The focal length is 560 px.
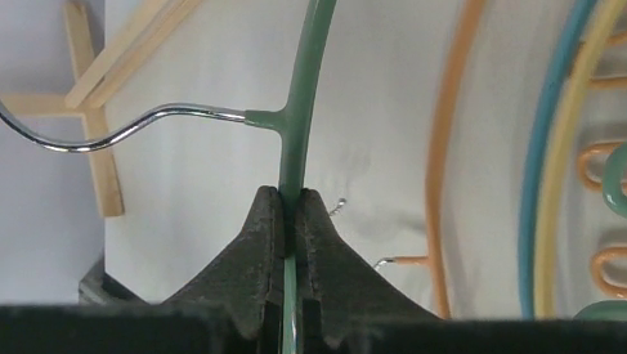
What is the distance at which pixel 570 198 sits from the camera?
0.886ft

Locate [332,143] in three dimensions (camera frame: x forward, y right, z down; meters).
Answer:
(0.383, 0.013, -0.023)

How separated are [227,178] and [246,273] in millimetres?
394

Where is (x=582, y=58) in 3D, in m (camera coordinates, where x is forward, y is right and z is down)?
(0.239, 0.116, -0.051)

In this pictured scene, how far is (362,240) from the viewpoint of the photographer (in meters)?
0.373

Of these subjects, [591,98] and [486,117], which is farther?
[486,117]

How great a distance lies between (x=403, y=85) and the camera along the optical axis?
335mm

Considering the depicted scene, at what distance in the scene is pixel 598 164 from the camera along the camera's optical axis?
0.849 feet

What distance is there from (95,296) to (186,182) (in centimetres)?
28.4

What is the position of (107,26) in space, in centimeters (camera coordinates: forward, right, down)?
(62.4, -23.9, -17.4)

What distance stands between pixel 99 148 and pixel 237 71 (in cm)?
28.3

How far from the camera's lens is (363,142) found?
1.190ft

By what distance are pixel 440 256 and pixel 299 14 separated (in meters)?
0.194

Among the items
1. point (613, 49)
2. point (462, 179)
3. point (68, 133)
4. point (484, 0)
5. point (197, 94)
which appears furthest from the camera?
point (68, 133)

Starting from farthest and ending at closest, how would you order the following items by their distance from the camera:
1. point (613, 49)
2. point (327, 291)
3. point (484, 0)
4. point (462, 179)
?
1. point (462, 179)
2. point (484, 0)
3. point (613, 49)
4. point (327, 291)

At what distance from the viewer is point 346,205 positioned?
0.380 metres

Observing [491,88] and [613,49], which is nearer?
[613,49]

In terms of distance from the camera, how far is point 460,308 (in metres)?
0.324

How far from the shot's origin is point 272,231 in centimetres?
11.1

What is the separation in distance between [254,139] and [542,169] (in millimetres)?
242

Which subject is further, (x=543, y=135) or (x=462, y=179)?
(x=462, y=179)

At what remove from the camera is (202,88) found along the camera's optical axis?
0.492 metres

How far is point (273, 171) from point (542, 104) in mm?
224
